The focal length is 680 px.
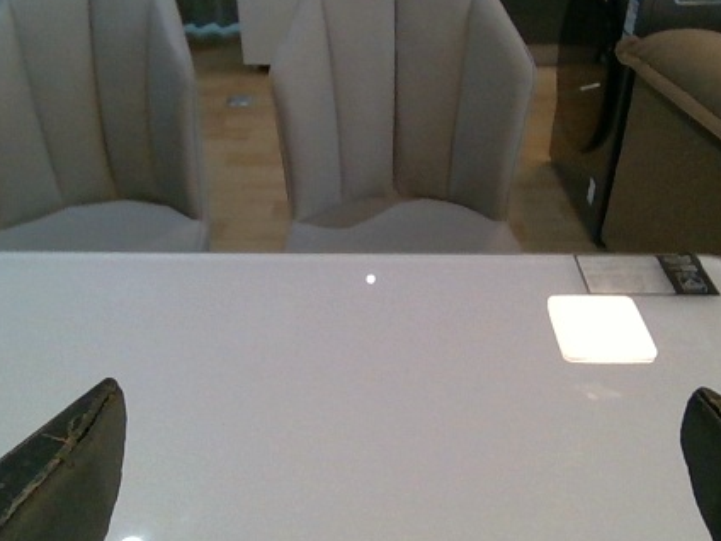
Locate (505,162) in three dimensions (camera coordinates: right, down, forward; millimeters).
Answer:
(265, -198, 1239)

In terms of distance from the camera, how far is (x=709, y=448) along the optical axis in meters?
0.095

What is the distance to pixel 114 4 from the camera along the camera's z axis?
117.9cm

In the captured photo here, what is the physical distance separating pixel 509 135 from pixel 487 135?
4.2 cm

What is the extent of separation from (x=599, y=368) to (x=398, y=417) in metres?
0.198

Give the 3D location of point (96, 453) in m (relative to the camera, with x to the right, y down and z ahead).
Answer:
(-0.035, 0.024, 0.088)

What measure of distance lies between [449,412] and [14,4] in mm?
1088

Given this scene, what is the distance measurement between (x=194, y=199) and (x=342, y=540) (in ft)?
3.252

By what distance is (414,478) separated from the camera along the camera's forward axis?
52.5 cm

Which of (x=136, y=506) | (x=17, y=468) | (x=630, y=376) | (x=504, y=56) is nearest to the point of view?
(x=17, y=468)

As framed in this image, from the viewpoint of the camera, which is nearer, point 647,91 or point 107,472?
point 107,472

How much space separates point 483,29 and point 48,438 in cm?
116.6

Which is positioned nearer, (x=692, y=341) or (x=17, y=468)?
(x=17, y=468)

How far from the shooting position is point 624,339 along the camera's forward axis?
26.06 inches

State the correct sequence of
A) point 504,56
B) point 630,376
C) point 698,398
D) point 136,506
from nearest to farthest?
point 698,398, point 136,506, point 630,376, point 504,56

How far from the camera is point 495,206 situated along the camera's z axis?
1300 millimetres

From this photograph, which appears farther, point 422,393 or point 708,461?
point 422,393

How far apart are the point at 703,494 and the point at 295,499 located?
0.444 metres

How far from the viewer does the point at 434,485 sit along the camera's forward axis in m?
0.519

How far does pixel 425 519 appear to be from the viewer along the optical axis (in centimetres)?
49.4

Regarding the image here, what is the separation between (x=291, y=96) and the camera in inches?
46.29

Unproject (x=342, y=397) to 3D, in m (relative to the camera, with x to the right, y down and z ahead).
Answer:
(-0.016, 0.111, 0.599)

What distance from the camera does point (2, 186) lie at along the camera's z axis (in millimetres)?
1305
